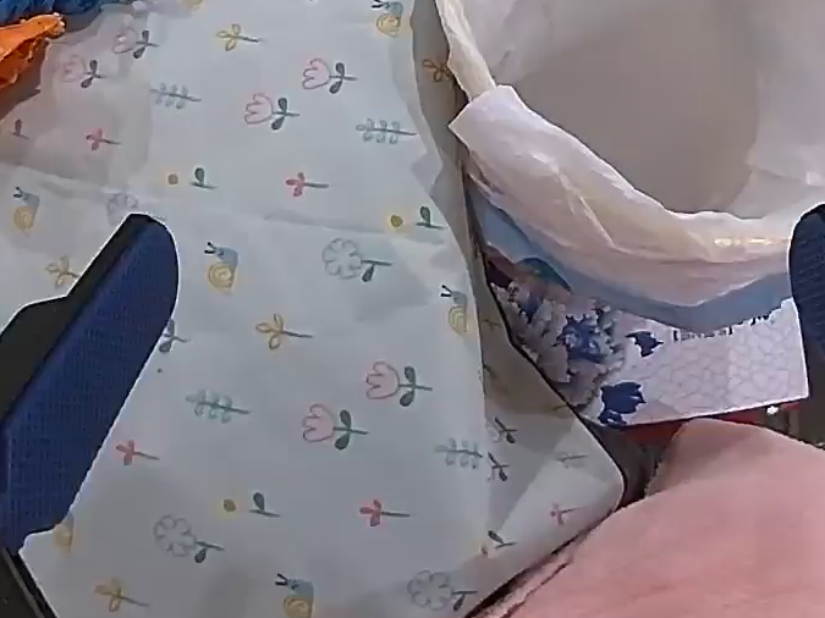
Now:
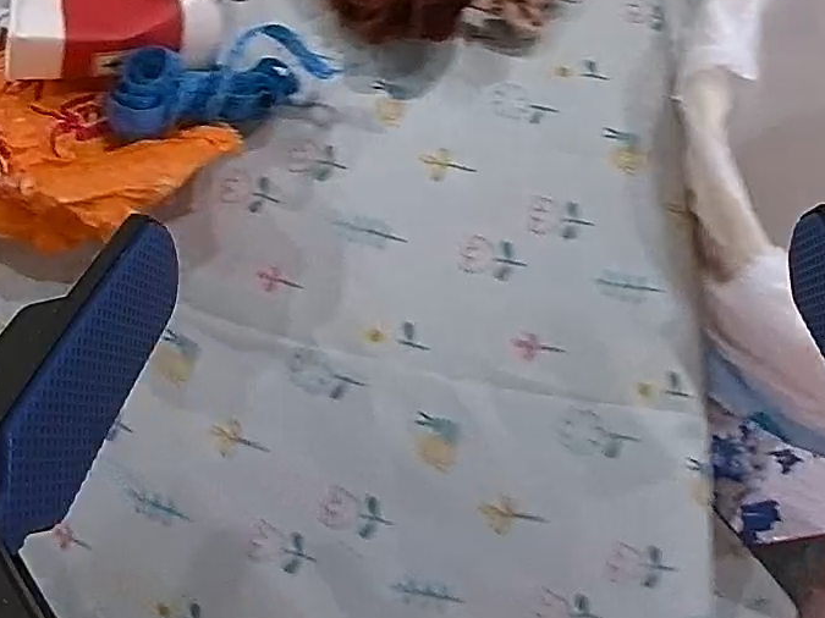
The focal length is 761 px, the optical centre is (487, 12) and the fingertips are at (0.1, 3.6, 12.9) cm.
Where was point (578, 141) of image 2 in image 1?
[349, 11]
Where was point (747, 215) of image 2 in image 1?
[477, 59]
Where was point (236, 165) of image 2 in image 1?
[74, 52]
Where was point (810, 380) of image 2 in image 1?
[558, 216]
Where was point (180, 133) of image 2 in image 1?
[21, 21]
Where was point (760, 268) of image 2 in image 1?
[483, 100]
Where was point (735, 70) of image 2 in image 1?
out of view
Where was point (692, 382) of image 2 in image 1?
[446, 218]
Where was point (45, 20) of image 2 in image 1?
out of view
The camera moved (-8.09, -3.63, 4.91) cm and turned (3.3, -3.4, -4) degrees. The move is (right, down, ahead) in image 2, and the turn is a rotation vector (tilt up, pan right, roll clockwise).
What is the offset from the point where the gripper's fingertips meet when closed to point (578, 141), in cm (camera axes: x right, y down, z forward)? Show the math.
Match in image 1: (349, 11)
Lens distortion: small
Corrected for the turn = (349, 11) rotated by (-3.3, 3.4, 4) degrees = (394, 47)
Disparity in x = 394 − 578 = -184 px
Pixels from centre = 394 − 487 = -93 px
Depth = (focal length × move right − pixels from centre × move ahead) ÷ disparity = (761 × (-8.09) − (-93) × 4.91) ÷ (-184) = (-6156.49 − (-456.63)) ÷ (-184) = -5699.86 ÷ (-184) = 31.0 cm
Right of the camera = (x − centre x) × depth ÷ focal length = (578 − 487) × 31.0 ÷ 761 = 3.7 cm
Down from the camera = (y − centre y) × depth ÷ focal length = (141 − 12) × 31.0 ÷ 761 = 5.3 cm
From the fingertips = (right, down, depth) − fingertips = (3.7, 5.3, 31.0) − (0.1, 3.6, 12.9) = (3.6, 1.7, 18.1) cm
Is that point where the fingertips would close? no
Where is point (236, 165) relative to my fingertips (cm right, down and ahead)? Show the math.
Match in image 1: (74, 52)
Lens distortion: too large to triangulate
Estimated depth ≈ 28.9 cm
Right of the camera ≈ -10.0 cm
Down from the camera ≈ 6.2 cm
From the fingertips = (right, down, depth) − fingertips = (-10.0, 6.2, 28.9) − (0.1, 3.6, 12.9) = (-10.1, 2.6, 16.0) cm
Is that point where the fingertips would close? no
